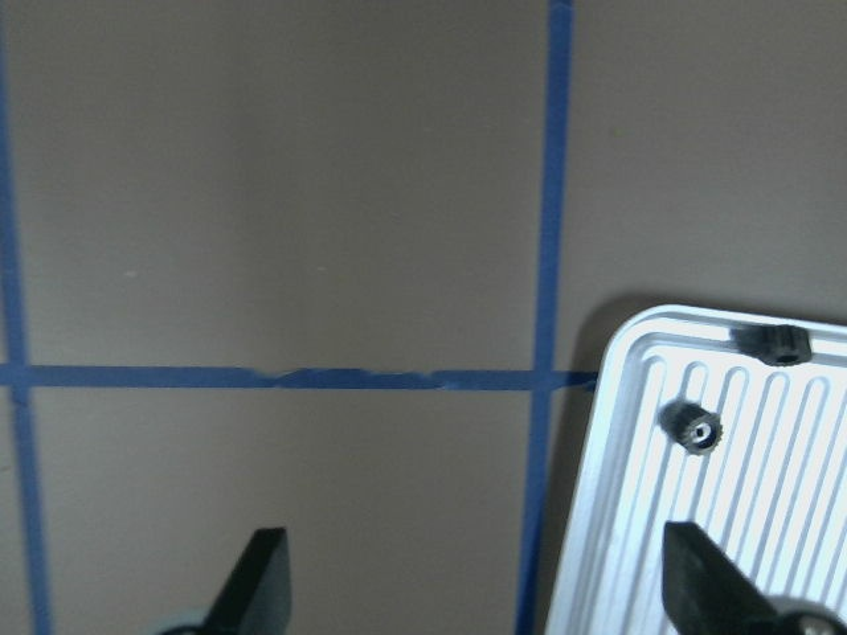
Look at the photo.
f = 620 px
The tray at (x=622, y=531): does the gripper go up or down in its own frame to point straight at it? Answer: down
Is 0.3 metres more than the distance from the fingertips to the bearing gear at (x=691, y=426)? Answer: yes
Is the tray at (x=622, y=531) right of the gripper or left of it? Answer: right
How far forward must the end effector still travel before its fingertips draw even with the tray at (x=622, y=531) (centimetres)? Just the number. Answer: 13.6
